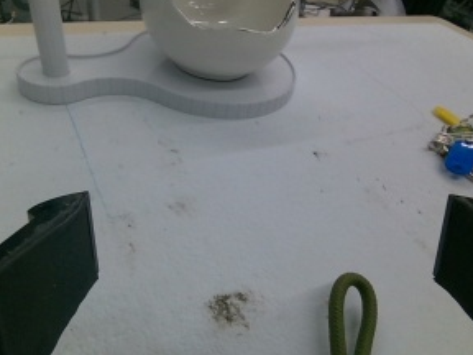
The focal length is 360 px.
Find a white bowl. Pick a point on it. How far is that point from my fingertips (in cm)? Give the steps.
Where the fingertips would meet: at (260, 210), depth ~ 11.4 cm
White bowl: at (220, 30), depth ~ 26.5 cm
Ahead = object depth - fingertip depth = 26.5 - 11.4 = 15.1 cm
Right of the fingertips ~ -1.6 cm
Down from the fingertips ~ -12.4 cm
Distance = sqrt(ahead**2 + right**2 + down**2) = sqrt(15.1**2 + (-1.6)**2 + (-12.4)**2) = 19.6 cm
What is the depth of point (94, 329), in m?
0.17
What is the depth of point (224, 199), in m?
0.24
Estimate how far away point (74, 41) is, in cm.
34.2
